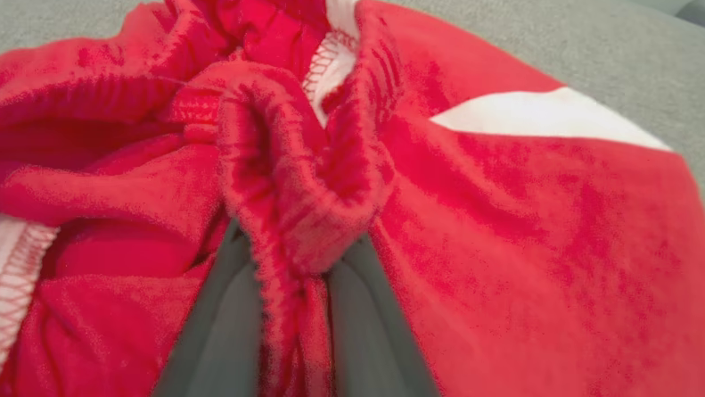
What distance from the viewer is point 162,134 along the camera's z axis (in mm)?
117

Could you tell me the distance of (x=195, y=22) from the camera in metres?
0.116

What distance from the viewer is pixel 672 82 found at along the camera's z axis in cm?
22.2

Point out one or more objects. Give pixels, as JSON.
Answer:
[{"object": "garment", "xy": [514, 248]}]

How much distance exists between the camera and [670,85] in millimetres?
221

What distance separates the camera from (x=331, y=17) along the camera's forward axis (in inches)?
4.86

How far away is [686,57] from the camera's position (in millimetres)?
233
